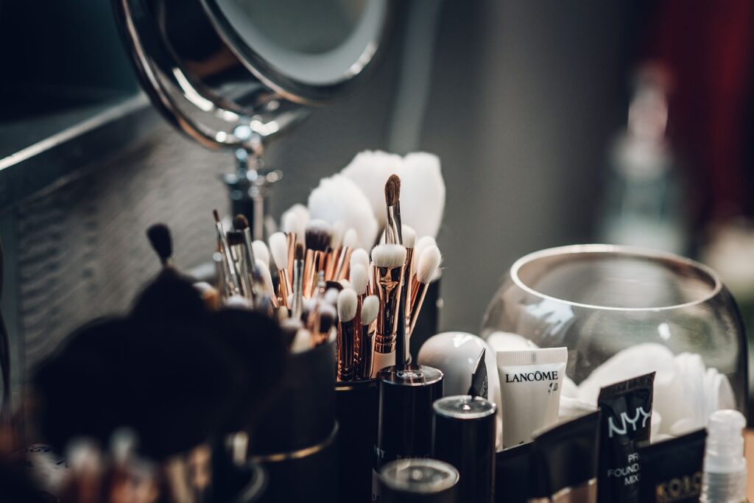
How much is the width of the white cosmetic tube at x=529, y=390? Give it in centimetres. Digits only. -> 3.3
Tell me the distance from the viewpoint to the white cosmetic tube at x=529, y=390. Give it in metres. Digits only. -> 0.616
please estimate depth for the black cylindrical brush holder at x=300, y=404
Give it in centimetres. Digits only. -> 52.9
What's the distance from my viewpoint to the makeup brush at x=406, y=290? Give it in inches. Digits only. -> 23.6
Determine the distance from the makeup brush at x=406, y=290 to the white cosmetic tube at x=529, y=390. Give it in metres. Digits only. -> 0.088
